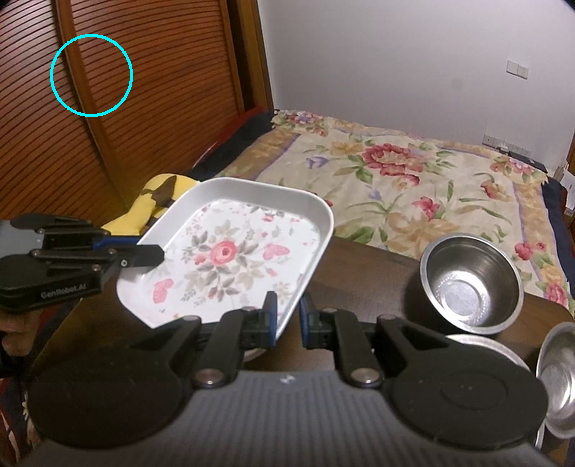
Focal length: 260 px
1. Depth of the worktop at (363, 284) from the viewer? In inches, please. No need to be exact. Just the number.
11
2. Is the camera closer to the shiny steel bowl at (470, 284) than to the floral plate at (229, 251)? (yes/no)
No
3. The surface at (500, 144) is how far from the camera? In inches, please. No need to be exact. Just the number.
56
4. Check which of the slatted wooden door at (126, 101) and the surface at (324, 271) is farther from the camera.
slatted wooden door at (126, 101)
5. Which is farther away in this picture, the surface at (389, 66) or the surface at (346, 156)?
surface at (389, 66)
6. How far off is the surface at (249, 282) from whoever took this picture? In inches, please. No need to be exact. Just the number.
6
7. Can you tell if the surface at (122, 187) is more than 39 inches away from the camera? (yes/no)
No
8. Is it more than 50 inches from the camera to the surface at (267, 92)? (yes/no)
Yes
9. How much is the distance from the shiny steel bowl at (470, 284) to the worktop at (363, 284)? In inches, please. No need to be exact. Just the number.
5
